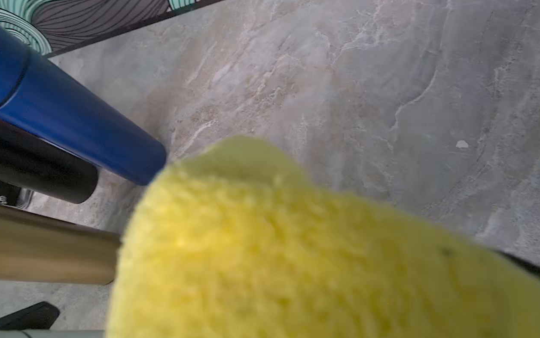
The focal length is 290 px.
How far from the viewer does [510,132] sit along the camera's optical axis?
28.8cm

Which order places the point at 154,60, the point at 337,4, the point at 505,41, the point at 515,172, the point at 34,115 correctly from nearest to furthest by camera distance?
the point at 34,115 < the point at 515,172 < the point at 505,41 < the point at 337,4 < the point at 154,60

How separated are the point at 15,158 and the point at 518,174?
20.45 inches

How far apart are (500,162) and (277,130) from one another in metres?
0.201

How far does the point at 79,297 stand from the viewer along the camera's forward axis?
1.135ft

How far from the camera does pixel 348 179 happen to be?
0.309 metres

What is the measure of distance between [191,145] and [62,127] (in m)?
0.154

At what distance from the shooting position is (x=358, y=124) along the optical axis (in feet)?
1.071

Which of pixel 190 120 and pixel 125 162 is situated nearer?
pixel 125 162

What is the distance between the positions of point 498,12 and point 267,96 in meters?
0.234

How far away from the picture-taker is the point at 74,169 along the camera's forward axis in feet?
1.257

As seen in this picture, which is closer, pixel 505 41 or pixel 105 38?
pixel 505 41

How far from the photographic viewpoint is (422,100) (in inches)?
12.51

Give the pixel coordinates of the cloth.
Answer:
[315, 307]

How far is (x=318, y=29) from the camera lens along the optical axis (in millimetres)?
385

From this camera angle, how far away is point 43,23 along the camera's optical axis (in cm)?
55.6

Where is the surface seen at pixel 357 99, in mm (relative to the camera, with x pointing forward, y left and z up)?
(337, -90, 69)

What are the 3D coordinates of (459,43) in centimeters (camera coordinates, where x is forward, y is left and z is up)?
(32.9, -18.3, 11.5)
